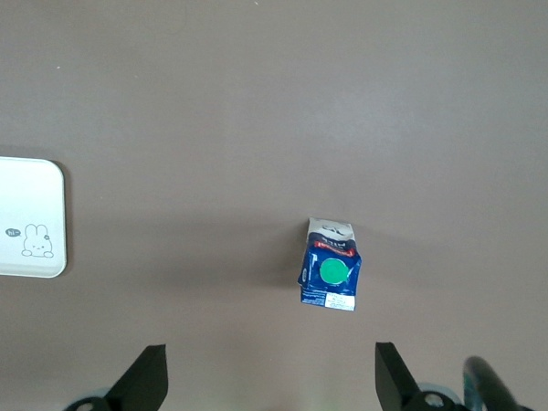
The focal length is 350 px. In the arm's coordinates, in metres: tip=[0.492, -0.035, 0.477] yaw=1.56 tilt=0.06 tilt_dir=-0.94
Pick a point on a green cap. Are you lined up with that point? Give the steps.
Green cap: at (333, 269)
Going straight down, the gripper lands at: (298, 213)
Offset right in the image ≈ 0.050 m
Offset up in the image ≈ -0.047 m
Image right, in the arm's axes = (cos(yaw), sin(yaw)) = (cos(1.56), sin(1.56)) = (0.011, 1.000)
Image up, in the arm's axes = (-sin(yaw), cos(yaw)) = (-1.000, 0.011)
Move = offset right * image right + offset up * image up = 0.050 * (0.011, 1.000) + (-0.047) * (-1.000, 0.011) = (0.048, 0.049) m
Target = tip + move = (0.492, -0.035) + (0.048, 0.049) = (0.540, 0.014) m
Distance to move = sqrt(0.048^2 + 0.049^2) = 0.069 m
Lined up (within 0.02 m)? 0.069 >= 0.02, so no
